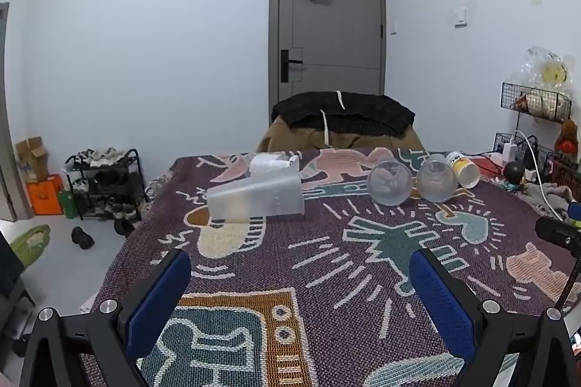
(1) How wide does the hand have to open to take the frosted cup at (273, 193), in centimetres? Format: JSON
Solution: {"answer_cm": 6.7}
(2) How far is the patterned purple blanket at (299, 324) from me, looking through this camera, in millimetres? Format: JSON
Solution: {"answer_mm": 235}
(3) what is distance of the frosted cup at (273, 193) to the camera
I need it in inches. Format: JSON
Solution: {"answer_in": 15.9}
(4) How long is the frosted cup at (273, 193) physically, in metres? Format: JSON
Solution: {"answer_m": 0.152}
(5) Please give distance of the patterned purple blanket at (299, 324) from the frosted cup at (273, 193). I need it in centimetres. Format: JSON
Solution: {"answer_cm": 21.2}
